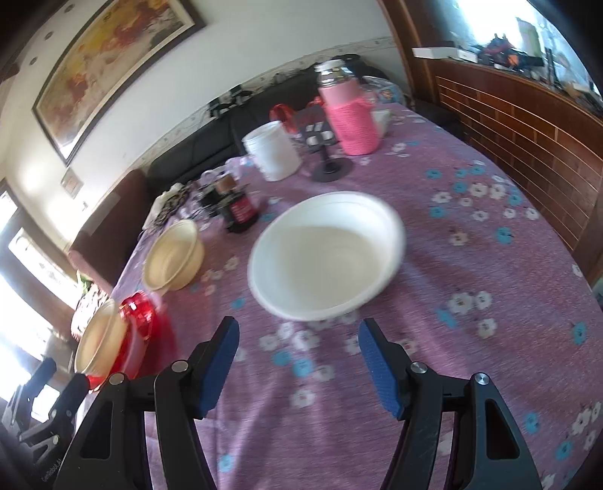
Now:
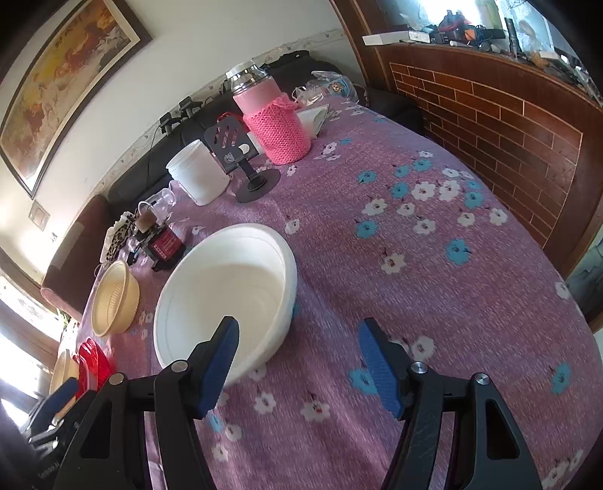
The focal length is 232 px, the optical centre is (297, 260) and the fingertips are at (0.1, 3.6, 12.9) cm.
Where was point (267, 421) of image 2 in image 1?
[360, 359]
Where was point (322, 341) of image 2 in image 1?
[410, 289]
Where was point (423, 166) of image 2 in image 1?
[478, 171]
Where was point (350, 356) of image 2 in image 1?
[433, 301]
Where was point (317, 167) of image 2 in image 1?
[390, 160]
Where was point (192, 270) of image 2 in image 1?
[288, 229]
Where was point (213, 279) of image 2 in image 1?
[307, 237]
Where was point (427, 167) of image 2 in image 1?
[481, 172]
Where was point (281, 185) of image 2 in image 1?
[358, 171]
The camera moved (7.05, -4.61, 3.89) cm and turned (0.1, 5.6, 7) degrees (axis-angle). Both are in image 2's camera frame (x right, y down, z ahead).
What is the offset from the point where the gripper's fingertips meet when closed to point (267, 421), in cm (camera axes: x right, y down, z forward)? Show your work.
Same point in image 1: (360, 359)
Lens distortion: too large to triangulate
Depth ≈ 15.0 cm
Right of the camera ≈ -2.4 cm
Down from the camera ≈ 12.7 cm
From the fingertips = (right, down, depth) - fingertips = (-2.4, 12.7, 15.0) - (0.1, 3.6, 12.9) = (-2.5, 9.1, 2.1) cm
Between the fingers? no
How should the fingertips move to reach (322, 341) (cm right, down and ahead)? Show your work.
Same point in image 1: (410, 289)
Lens distortion: small
With the camera's turn undone = (410, 289) rotated by (-0.1, -5.6, -7) degrees = (386, 276)
Disparity in y = 276 - 341 = -65 px
Pixels from centre = 276 - 260 = 16 px
Depth = (focal length × move down - pixels from centre × move ahead) / disparity = (232 × (-4.61) - 16 × 3.89) / (-65) = (-1069.52 - 62.24) / (-65) = -1131.76 / (-65) = 17.4 cm
Right of the camera ≈ 2.0 cm
Down from the camera ≈ 6.4 cm
From the fingertips = (right, down, depth) - fingertips = (2.0, 6.4, 17.4) - (0.1, 3.6, 12.9) = (1.9, 2.8, 4.5) cm
Between the fingers? no
